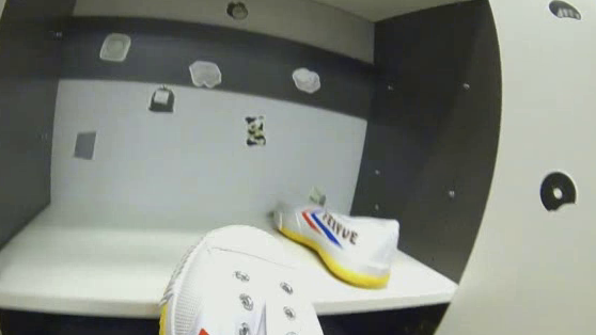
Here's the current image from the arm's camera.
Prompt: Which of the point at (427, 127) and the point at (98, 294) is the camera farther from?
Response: point at (427, 127)

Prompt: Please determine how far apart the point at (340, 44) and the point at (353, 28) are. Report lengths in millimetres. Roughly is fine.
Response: 50

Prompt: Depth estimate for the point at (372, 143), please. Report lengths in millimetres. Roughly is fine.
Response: 566

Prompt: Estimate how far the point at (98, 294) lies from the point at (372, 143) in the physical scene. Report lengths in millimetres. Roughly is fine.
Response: 481

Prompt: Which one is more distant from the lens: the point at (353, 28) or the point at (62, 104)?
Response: point at (353, 28)

